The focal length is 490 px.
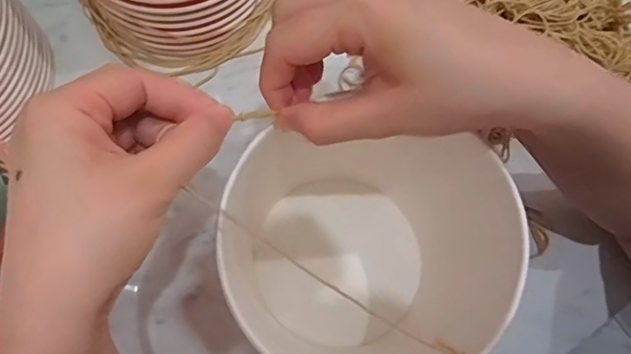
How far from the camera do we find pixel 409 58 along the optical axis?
217 millimetres

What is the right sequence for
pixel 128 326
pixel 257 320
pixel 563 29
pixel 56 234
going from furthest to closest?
pixel 563 29 > pixel 128 326 > pixel 257 320 > pixel 56 234

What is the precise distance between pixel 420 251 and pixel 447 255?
2.0 centimetres

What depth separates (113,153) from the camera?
201mm

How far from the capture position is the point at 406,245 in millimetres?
391

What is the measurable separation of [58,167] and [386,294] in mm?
266

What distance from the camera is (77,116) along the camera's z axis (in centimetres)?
18.8

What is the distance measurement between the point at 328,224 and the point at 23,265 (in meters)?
0.244

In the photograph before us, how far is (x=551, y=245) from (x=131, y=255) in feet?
1.123

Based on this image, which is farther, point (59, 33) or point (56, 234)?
point (59, 33)

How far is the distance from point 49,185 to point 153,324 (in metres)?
0.214

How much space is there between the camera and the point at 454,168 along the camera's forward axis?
387 mm

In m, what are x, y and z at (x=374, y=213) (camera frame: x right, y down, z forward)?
(0.046, 0.030, 0.396)

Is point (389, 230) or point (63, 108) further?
point (389, 230)

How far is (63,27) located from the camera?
0.423 m

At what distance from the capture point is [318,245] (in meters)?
0.380

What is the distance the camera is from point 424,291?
1.238ft

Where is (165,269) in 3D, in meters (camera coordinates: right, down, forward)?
(-0.120, 0.073, 0.374)

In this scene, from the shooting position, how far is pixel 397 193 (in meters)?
0.399

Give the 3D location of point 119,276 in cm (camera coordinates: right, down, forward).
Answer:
(-7.9, 4.0, 18.9)

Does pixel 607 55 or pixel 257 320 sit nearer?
pixel 257 320

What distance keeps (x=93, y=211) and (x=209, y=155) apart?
56 mm

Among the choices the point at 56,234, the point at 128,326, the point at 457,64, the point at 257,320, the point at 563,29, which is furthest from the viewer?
the point at 563,29
